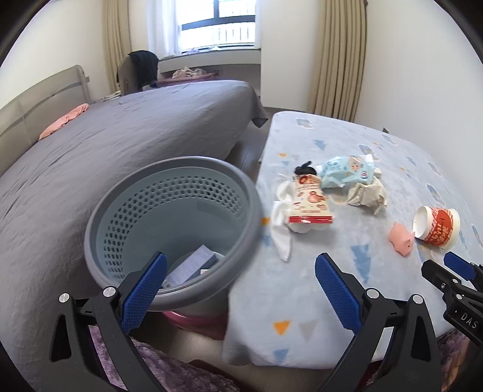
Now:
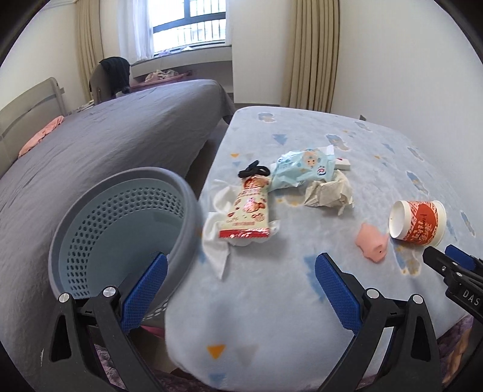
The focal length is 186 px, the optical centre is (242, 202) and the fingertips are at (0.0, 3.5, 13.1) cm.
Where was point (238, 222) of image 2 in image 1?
[306, 210]
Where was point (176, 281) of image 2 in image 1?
[243, 262]
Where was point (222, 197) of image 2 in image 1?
[284, 189]
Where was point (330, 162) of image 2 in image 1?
[370, 168]
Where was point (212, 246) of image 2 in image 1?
[279, 231]
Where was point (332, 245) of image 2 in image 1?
[371, 239]
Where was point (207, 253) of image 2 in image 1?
[274, 237]
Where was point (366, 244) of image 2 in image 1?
[397, 239]
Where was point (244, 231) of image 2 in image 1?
[313, 217]
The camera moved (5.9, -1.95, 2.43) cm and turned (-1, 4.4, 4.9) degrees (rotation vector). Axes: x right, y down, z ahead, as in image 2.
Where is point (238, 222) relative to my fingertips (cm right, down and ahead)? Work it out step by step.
Match in image 1: (306, 210)
Lens distortion: small
Corrected for the turn = (306, 210) rotated by (1, -4.4, -4.9) degrees = (291, 202)
Disparity in x = 291 − 238 = 53 px
Pixels from centre = 291 − 242 = 49 px
Depth = (focal length × move right − pixels from centre × move ahead) ÷ disparity = (186 × 5.9 − 49 × 2.43) ÷ 53 = (1097.4 − 119.07) ÷ 53 = 978.33 ÷ 53 = 18.5 cm
Right of the camera = (x − centre x) × depth ÷ focal length = (238 − 242) × 18.5 ÷ 186 = -0.4 cm
Down from the camera = (y − centre y) × depth ÷ focal length = (222 − 202) × 18.5 ÷ 186 = 2.0 cm
Offset = (right, down, depth) − fingertips = (-0.4, 2.0, 18.5) − (0.0, 3.5, 13.1) = (-0.4, -1.5, 5.4) cm
Between the fingers? no
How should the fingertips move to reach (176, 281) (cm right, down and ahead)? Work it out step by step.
Match in image 1: (243, 262)
Lens distortion: too large to triangulate
Depth by eye ≈ 16.4 cm
Right of the camera ≈ -6.5 cm
Down from the camera ≈ 7.8 cm
Offset = (right, down, depth) − fingertips = (-6.5, 7.8, 16.4) − (0.0, 3.5, 13.1) = (-6.5, 4.3, 3.3) cm
Between the fingers? no
